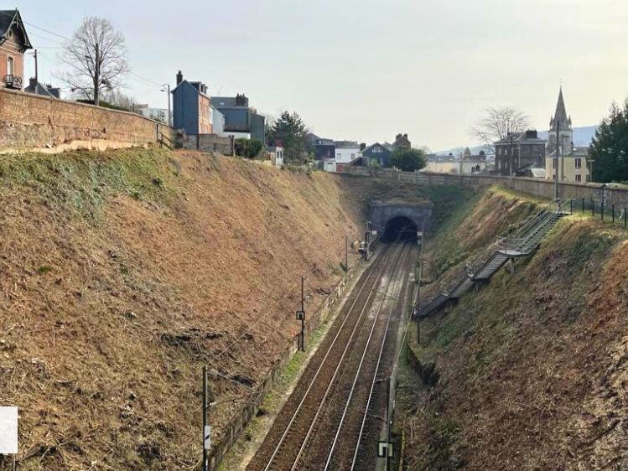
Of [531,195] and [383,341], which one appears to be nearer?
[383,341]

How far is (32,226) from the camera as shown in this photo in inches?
901

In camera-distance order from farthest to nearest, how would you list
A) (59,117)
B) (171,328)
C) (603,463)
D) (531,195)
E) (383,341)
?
(531,195)
(383,341)
(59,117)
(171,328)
(603,463)

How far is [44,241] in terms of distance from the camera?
74.8 feet

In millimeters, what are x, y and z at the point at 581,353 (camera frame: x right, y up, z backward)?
(7381, -3252, -19405)

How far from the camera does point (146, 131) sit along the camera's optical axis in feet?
142

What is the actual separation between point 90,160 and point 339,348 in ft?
50.3

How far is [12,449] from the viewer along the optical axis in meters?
15.0

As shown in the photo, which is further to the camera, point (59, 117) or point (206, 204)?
point (206, 204)

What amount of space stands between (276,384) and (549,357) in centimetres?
1233

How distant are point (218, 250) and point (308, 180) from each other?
38868 mm

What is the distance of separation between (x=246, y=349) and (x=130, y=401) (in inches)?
357

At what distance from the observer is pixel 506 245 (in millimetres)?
33809

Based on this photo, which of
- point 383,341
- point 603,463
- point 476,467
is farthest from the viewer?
point 383,341

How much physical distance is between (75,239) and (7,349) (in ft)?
24.6

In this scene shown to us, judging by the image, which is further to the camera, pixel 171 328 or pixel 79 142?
pixel 79 142

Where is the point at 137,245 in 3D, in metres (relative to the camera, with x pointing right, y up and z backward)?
(-7.21, -0.39, -28.24)

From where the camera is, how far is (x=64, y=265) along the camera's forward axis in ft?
75.1

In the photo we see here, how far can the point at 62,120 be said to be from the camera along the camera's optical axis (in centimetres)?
3119

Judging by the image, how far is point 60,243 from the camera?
77.5ft

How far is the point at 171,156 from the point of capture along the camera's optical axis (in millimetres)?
41320

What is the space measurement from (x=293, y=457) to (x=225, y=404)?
3.15m

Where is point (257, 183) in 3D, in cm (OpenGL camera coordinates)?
(-435, 399, -5379)
